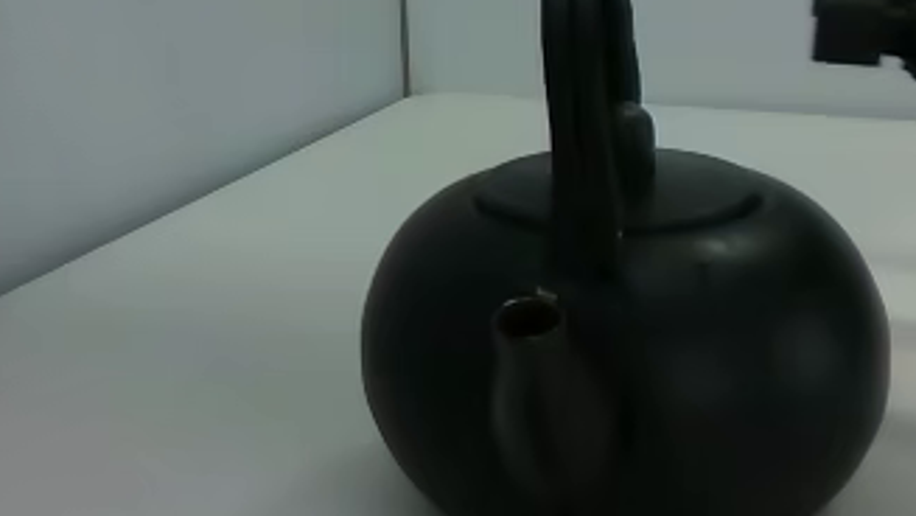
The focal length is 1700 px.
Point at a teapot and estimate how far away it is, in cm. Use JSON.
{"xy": [628, 368], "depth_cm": 39.2}
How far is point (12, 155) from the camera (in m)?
0.688
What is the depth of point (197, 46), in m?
0.793
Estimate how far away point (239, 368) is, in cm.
58.4
